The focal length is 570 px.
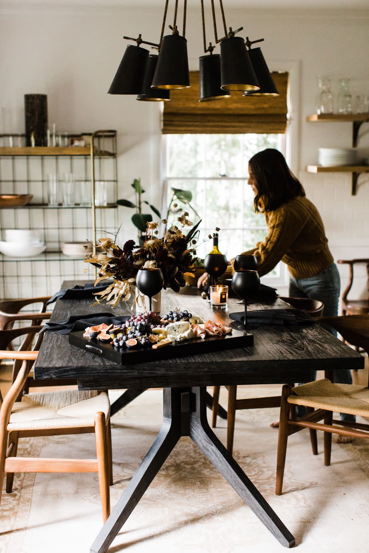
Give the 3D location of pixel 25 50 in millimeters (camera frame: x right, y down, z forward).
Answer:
(-1274, -1809, 4574)

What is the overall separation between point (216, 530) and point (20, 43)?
12.9 ft

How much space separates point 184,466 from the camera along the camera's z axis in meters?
2.77

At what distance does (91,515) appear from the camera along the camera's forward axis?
7.68ft

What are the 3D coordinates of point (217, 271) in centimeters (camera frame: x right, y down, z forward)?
(16, -3, 277)

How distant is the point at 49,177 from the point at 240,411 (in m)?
2.39

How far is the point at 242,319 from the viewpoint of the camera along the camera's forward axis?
2.29 m

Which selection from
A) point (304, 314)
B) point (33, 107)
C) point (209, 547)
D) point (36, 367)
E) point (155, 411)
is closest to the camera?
point (36, 367)

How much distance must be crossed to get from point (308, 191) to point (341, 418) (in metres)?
2.34

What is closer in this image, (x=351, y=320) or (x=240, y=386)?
(x=351, y=320)

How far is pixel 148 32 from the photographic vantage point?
461cm

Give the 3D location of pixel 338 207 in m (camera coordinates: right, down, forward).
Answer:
(1.33, -0.60, 4.93)

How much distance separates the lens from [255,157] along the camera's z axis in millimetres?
3150

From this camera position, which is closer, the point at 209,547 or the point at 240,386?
the point at 209,547

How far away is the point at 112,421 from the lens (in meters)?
3.32

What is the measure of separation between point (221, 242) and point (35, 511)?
3084mm

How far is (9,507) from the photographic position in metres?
2.39

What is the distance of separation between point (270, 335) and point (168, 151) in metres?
3.08

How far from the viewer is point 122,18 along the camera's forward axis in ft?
15.0

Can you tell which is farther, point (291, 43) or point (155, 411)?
point (291, 43)

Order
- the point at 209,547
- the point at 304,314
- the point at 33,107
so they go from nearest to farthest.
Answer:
the point at 209,547
the point at 304,314
the point at 33,107

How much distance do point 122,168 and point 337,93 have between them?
191 cm

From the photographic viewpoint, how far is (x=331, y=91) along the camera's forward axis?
479cm
